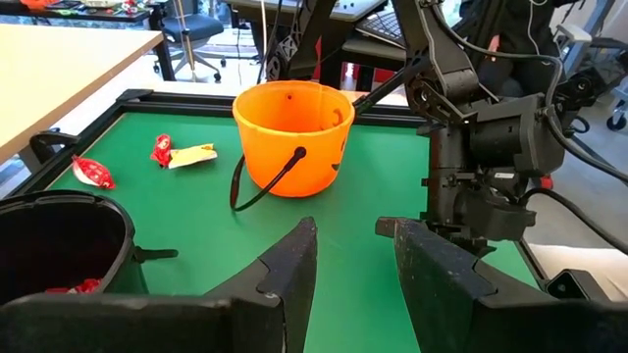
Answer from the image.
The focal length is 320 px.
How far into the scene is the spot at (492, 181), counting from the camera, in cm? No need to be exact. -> Around 33 cm.
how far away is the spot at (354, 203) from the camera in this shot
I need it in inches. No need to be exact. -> I'd say 20 in.
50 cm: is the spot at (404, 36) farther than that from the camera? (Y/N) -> N.
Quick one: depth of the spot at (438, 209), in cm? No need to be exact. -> Maybe 34 cm.
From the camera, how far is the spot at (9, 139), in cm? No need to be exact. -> 55 cm.
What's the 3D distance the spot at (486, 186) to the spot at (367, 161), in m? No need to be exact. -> My estimate is 0.29 m.
